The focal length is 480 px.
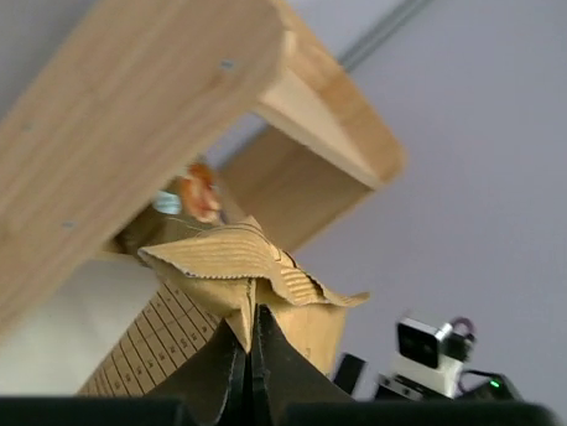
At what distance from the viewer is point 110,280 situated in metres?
0.771

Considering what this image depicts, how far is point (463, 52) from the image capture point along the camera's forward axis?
0.874m

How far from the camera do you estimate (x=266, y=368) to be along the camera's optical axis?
8.8cm

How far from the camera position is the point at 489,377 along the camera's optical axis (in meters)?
0.483

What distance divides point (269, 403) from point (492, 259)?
837 mm

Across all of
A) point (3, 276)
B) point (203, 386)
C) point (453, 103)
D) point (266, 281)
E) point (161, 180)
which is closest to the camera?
point (203, 386)

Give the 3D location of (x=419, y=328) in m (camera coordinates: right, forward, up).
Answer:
(0.117, 0.418, -0.101)

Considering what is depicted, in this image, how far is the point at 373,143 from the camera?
0.734 meters

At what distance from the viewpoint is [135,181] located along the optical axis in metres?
0.425

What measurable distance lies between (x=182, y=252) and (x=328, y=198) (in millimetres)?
642

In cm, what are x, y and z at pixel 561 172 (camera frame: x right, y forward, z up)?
(44.2, 79.5, 6.3)

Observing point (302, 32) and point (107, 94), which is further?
point (302, 32)

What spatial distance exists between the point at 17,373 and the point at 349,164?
18.42 inches

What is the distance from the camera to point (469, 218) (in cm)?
84.8

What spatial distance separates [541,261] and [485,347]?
6.60 inches

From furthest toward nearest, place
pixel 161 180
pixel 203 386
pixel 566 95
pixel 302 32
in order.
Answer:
1. pixel 566 95
2. pixel 302 32
3. pixel 161 180
4. pixel 203 386

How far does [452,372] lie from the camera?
1.380ft

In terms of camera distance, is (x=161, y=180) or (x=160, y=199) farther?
(x=160, y=199)

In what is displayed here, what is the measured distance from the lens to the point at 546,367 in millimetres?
779

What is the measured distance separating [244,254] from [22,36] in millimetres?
547

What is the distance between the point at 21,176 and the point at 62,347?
9.58 inches

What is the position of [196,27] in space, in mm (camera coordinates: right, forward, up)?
(-75, 417, 157)

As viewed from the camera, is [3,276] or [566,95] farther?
[566,95]
